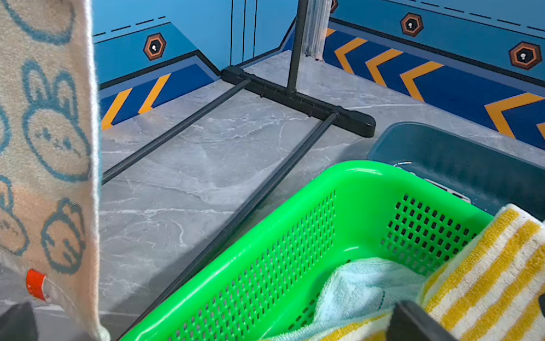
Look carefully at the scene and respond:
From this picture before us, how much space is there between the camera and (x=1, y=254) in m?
0.251

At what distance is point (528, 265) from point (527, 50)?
0.508 meters

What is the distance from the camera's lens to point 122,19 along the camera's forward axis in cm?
52.0

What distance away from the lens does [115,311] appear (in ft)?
1.219

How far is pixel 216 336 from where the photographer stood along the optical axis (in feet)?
1.067

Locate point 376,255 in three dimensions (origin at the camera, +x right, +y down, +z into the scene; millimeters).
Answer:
(114, 87, 461)

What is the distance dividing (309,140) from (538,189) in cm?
29.0

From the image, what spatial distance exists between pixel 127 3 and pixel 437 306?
51.9cm

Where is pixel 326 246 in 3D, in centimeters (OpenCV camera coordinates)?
(5.5, 7.6, 43.8)

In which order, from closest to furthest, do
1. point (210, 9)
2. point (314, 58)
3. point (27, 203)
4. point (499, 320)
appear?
point (27, 203) → point (499, 320) → point (210, 9) → point (314, 58)

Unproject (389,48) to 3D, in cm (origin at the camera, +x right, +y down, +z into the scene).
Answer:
(25.7, -26.1, 84.7)

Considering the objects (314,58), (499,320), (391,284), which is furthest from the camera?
(314,58)

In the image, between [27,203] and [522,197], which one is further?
[522,197]

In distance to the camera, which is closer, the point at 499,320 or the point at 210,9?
the point at 499,320

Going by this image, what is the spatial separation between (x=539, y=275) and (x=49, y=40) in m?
0.377

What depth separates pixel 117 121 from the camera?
60.1 centimetres

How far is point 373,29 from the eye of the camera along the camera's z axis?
0.850 m

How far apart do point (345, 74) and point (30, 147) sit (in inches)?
28.73

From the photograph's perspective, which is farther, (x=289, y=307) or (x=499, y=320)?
(x=289, y=307)

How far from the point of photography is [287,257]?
0.381 meters

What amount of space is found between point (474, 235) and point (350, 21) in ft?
2.022

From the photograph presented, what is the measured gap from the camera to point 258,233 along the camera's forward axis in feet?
1.102

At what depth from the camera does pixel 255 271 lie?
1.123ft
